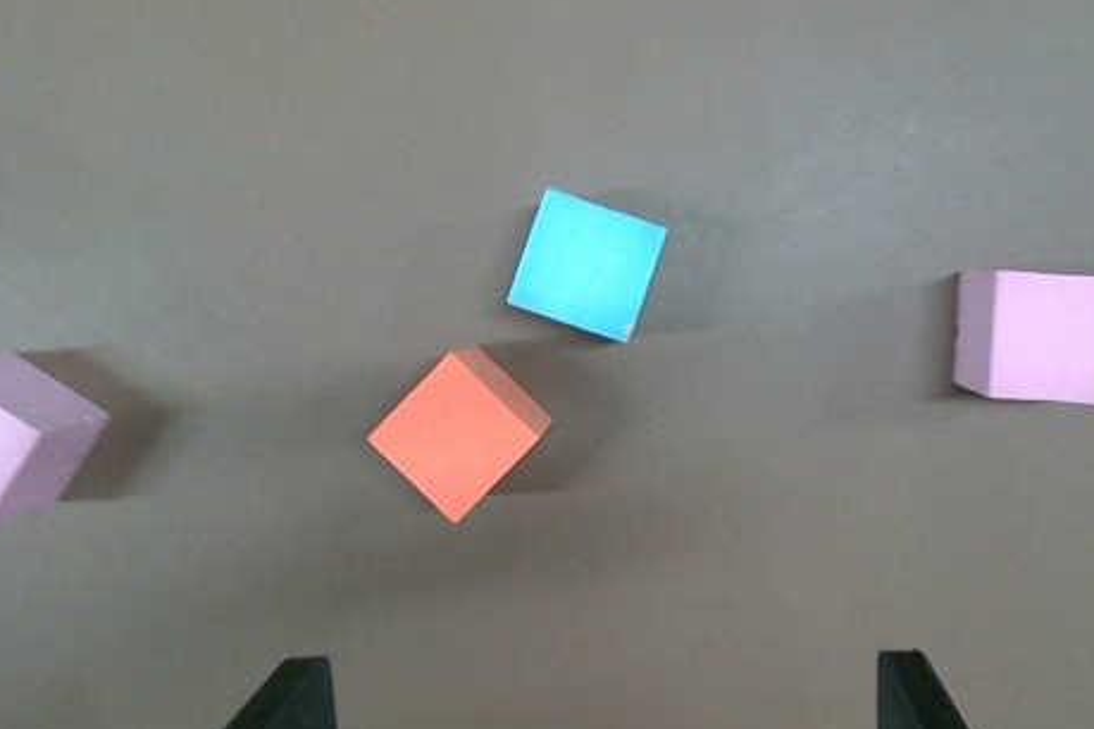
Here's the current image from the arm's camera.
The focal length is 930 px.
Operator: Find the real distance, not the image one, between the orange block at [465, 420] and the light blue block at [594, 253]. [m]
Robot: 0.101m.
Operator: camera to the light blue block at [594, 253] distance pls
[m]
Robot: 0.441m.
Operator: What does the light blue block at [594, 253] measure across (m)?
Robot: 0.061m.
